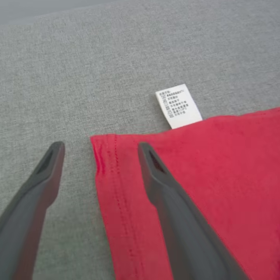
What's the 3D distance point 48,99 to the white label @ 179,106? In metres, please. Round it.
0.10 m.
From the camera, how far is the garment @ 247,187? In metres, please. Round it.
0.15 m.
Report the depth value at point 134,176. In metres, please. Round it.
0.13 m.
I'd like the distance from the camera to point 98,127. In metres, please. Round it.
0.14 m.
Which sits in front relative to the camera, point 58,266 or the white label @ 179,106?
Point 58,266.
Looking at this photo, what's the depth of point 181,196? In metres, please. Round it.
0.07 m.
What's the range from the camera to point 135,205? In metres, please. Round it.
0.13 m.
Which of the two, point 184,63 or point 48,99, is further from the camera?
Point 184,63.
